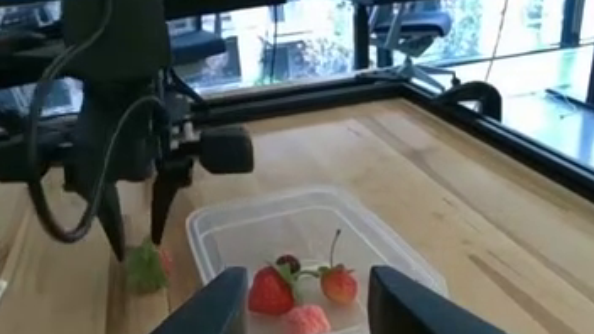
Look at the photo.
**Question:** how far the tupperware near column 299, row 292 from pixel column 429, row 177
Answer in a sentence.
**Answer:** Between the tupperware near column 299, row 292 and pixel column 429, row 177, the distance is 22.4 centimeters.

**Question:** How far is the tupperware near column 299, row 292 from me, looking through this camera? Answer in a sentence.
**Answer:** The image puts the tupperware near column 299, row 292 at a depth of 39.4 centimeters.

**Question:** What's the range from the camera to pixel column 503, row 132? Answer in a sentence.
**Answer:** The camera sees pixel column 503, row 132 at a depth of 62.1 centimeters.

**Question:** From this vantage point, how far off is pixel column 373, row 10? Answer in a sentence.
**Answer:** Pixel column 373, row 10 appears at a camera distance of 284.8 centimeters.

**Question:** how far is it pixel column 400, row 211 to pixel column 363, row 220
Answer in a sentence.
**Answer:** From pixel column 400, row 211 to pixel column 363, row 220 it is 4.4 centimeters.

**Question:** Looking at this photo, is pixel column 21, row 301 farther from the camera than pixel column 429, row 177? Return a boolean.
**Answer:** false

**Question:** Which is farther away in this picture, pixel column 329, row 63 or pixel column 363, row 220? Answer in a sentence.
**Answer:** Of pixel column 329, row 63 and pixel column 363, row 220, the more remote from the camera is pixel column 329, row 63.

**Question:** what depth is pixel column 400, row 211 at
Answer in a sentence.
**Answer:** The distance between the lens and pixel column 400, row 211 is 50.0 centimeters.

